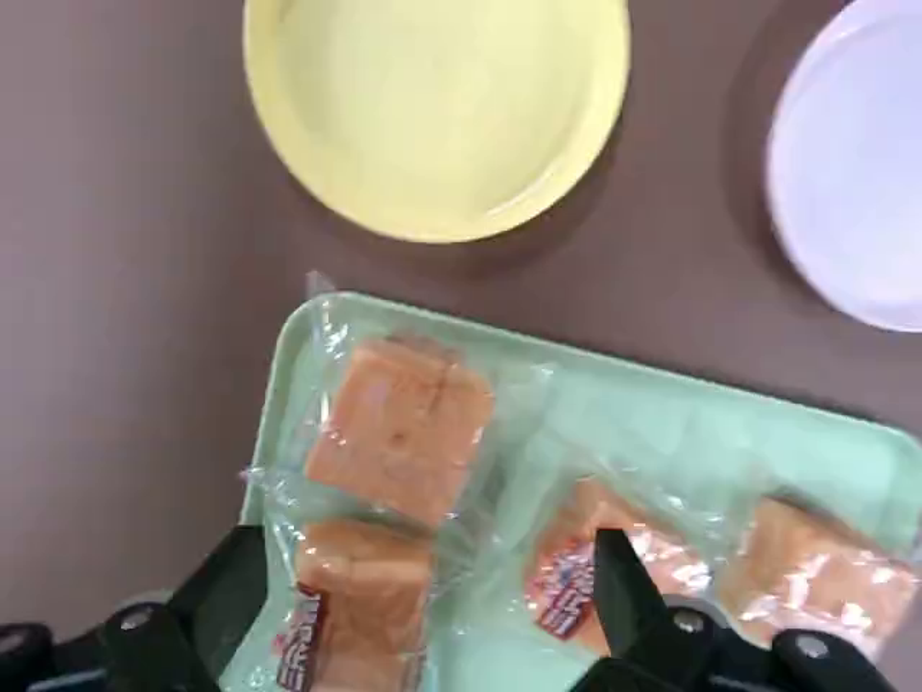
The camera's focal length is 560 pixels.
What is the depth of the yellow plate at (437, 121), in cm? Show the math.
True size ≈ 17.3 cm
Opposite edges: (262, 121), (614, 121)
Apparent size = 614 - 262 = 352 px
Distance = focal length × true size / apparent size = 560 × 17.3 / 352 = 27.5 cm
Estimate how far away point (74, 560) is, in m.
0.31
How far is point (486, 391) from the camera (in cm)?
28.2
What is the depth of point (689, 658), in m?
0.09
